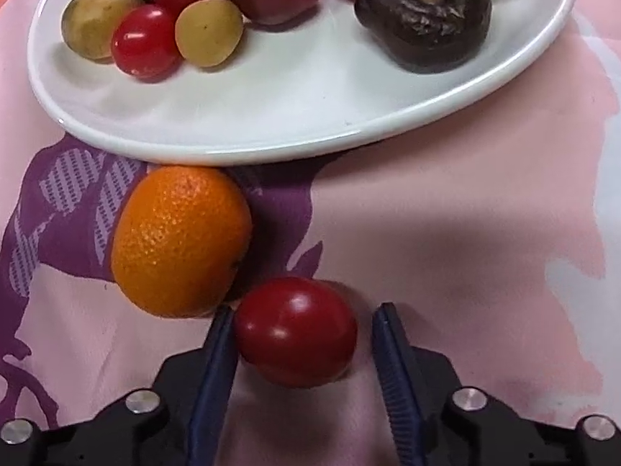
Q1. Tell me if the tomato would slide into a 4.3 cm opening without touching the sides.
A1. yes

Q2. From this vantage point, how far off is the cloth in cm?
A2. 13.1 cm

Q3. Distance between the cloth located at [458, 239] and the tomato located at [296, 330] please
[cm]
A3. 5.9 cm

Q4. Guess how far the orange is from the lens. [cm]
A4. 10.6 cm

